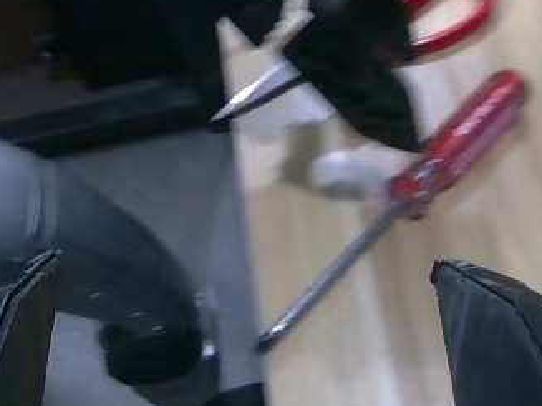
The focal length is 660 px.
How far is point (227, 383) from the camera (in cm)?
89.4
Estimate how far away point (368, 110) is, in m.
0.263
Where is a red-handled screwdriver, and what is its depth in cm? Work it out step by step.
Location: (464, 138)
Endpoints: (259, 354), (522, 78)
Span in pixels = √((522 − 259)² + (354 − 78)²) = 381 px
Real span ≈ 17.4 cm
Depth = focal length × real span ÷ span in pixels = 660 × 17.4 ÷ 381 = 30.1 cm
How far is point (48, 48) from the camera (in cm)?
109.2
